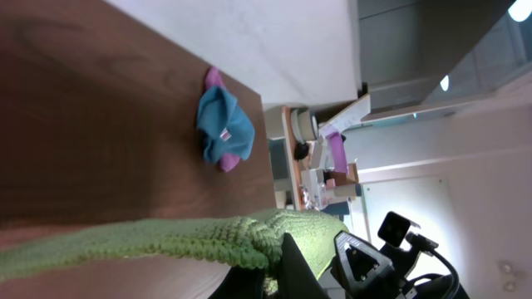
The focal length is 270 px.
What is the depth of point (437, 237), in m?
2.823
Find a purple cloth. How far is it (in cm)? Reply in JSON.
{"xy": [229, 160], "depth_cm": 67.2}
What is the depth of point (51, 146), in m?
0.309
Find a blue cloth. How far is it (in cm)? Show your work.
Position in the image: (222, 115)
Edges: (222, 88), (227, 152)
Apparent size = √((227 - 222)² + (152 - 88)²) = 64 px
Real size ≈ 14.7 cm
Distance = focal length × real size / apparent size = 270 × 14.7 / 64 = 62.0 cm
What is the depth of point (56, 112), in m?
0.320
